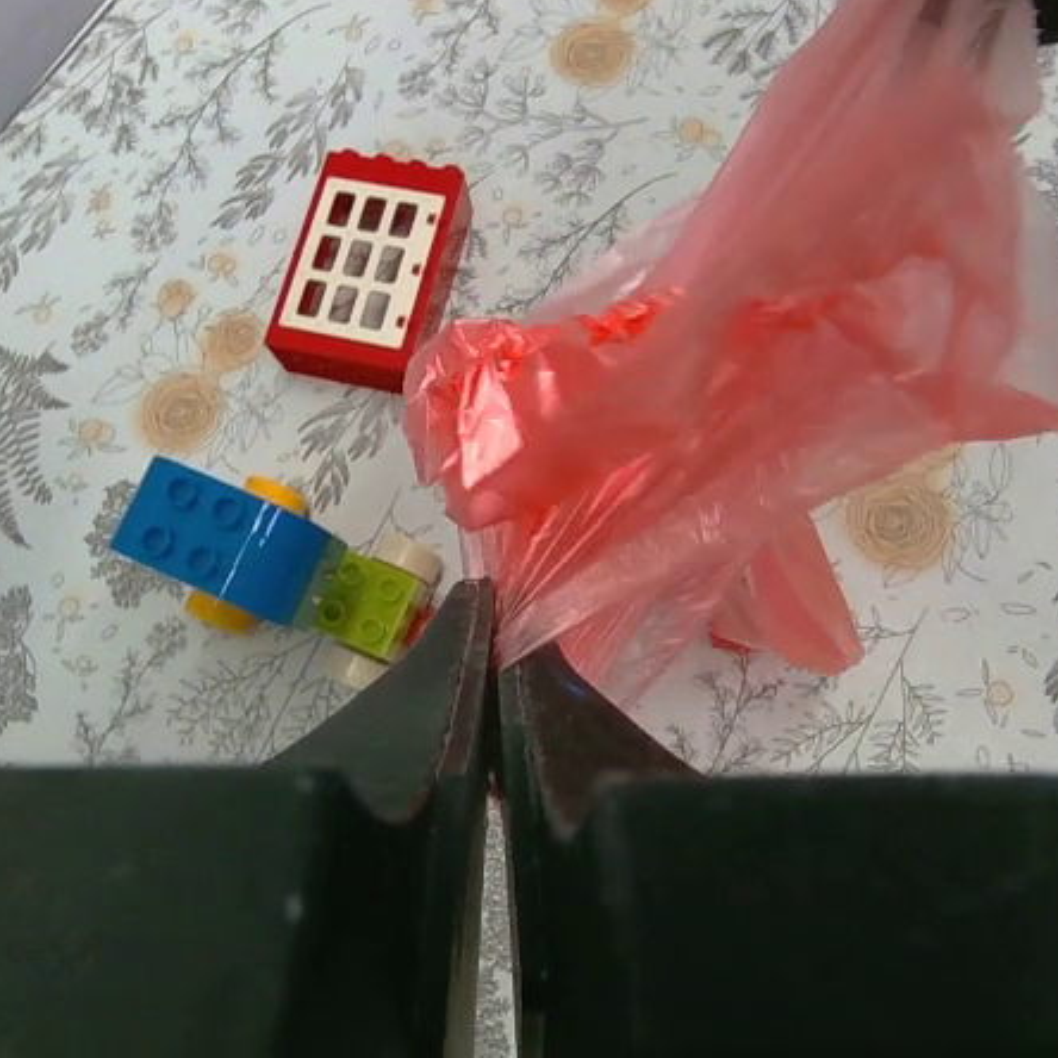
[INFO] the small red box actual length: 10.0 centimeters
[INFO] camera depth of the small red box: 40.1 centimeters
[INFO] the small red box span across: 6.8 centimeters
